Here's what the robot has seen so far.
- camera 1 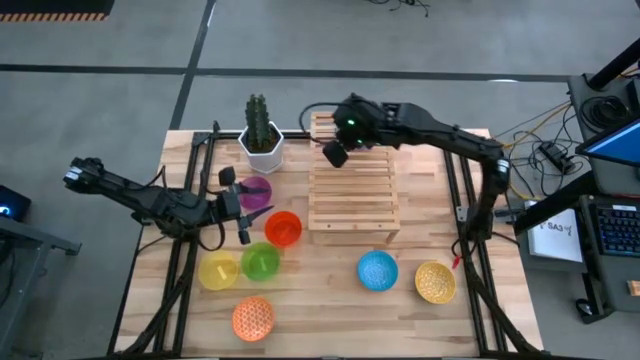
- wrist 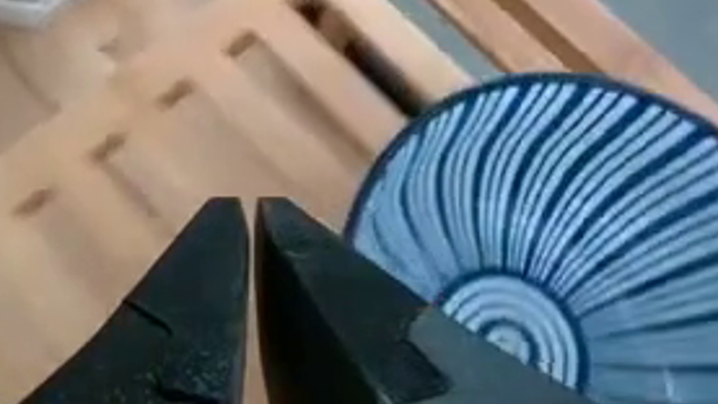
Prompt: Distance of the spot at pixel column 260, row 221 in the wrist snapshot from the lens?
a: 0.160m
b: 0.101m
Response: b: 0.101m

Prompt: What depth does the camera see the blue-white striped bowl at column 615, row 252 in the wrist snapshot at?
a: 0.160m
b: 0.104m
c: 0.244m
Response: c: 0.244m

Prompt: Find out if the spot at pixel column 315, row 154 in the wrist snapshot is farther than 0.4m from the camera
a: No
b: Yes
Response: a: No

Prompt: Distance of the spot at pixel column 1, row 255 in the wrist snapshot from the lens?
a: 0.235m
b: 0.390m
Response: a: 0.235m

